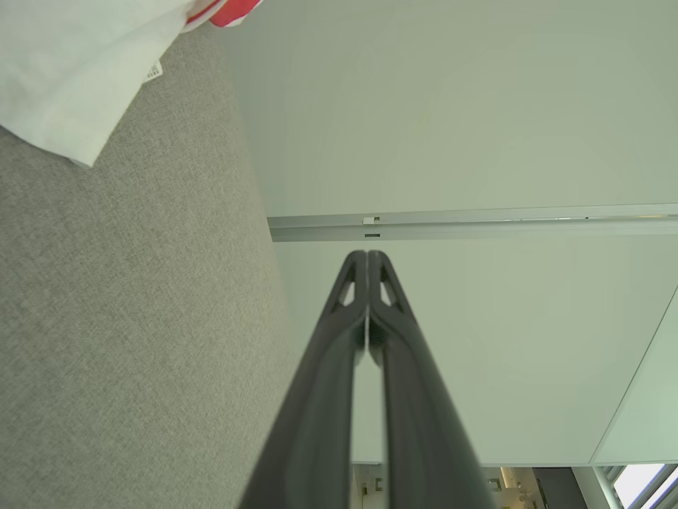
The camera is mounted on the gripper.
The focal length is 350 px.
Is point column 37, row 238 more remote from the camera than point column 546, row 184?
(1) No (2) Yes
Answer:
(1)
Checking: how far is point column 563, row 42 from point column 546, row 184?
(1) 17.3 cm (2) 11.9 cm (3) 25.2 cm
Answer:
(3)
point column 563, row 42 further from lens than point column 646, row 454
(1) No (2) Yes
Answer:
(1)
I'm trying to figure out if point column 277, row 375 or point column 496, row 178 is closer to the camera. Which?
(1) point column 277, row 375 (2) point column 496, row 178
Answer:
(1)
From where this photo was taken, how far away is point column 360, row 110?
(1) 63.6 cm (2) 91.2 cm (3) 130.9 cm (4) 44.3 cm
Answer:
(1)
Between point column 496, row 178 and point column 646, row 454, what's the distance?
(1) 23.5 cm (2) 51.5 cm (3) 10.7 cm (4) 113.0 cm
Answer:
(4)
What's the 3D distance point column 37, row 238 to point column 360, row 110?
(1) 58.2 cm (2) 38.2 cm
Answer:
(1)
